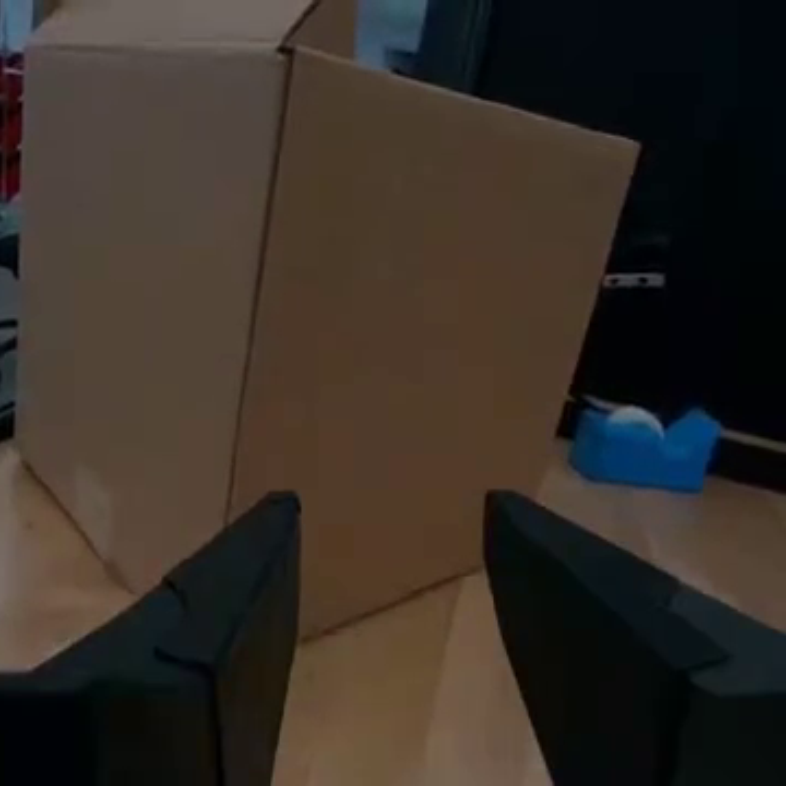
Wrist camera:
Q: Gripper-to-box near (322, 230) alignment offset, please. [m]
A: 0.012 left / 0.026 up
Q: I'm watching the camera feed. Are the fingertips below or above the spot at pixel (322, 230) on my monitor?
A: below
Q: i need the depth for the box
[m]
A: 0.260
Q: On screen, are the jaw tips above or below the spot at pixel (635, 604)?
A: above
